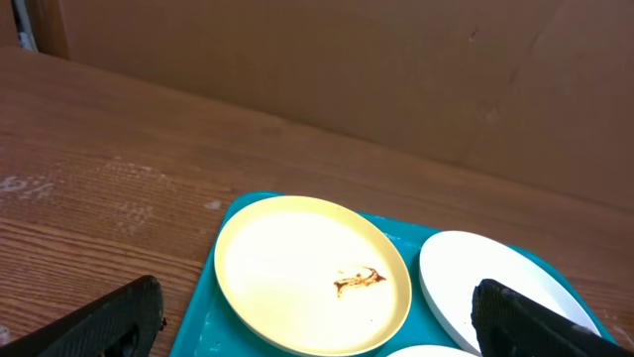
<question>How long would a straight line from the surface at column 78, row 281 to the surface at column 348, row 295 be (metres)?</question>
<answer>0.222 m</answer>
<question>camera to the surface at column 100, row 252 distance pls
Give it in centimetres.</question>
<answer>27.4 cm</answer>
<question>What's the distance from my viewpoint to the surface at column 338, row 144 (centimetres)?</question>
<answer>58.1 cm</answer>
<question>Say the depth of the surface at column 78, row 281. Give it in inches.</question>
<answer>9.8 in</answer>
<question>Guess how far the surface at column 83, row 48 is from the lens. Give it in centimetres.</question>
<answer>59.4 cm</answer>
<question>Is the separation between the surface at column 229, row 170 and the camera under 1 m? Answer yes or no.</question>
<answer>yes</answer>
